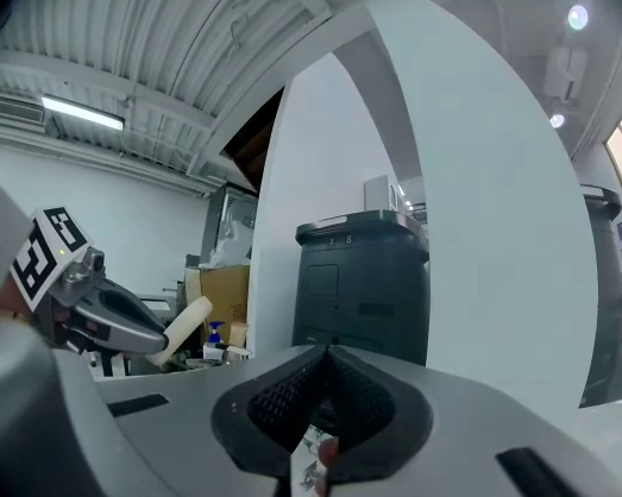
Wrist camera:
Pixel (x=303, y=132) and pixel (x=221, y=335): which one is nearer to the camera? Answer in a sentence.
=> I'd say pixel (x=221, y=335).
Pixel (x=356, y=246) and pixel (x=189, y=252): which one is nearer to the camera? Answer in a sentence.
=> I'd say pixel (x=356, y=246).
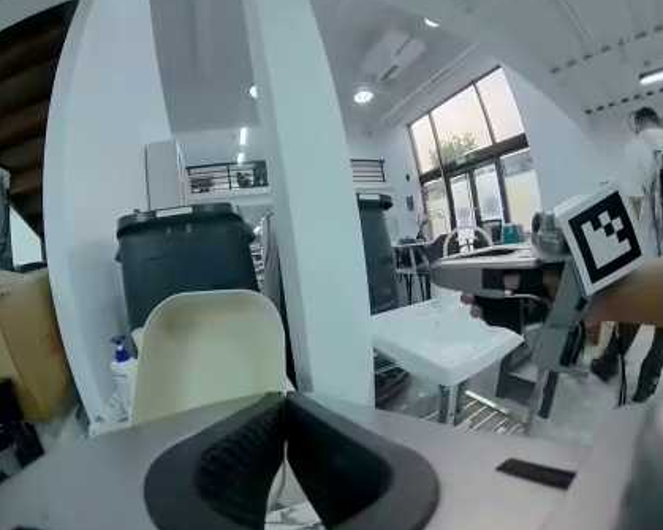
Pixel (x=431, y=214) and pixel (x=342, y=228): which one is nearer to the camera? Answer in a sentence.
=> I'd say pixel (x=342, y=228).
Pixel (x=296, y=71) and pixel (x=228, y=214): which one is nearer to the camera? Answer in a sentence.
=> I'd say pixel (x=296, y=71).
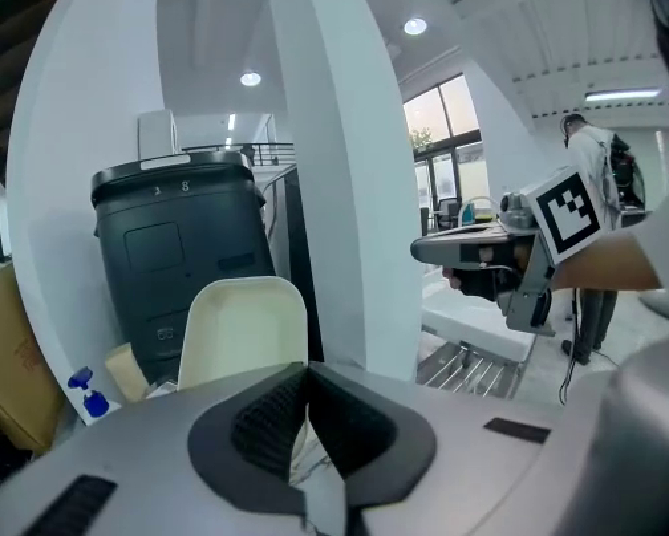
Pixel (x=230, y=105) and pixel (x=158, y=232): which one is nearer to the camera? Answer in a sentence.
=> I'd say pixel (x=158, y=232).
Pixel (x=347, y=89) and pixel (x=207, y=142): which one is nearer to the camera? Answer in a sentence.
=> I'd say pixel (x=347, y=89).
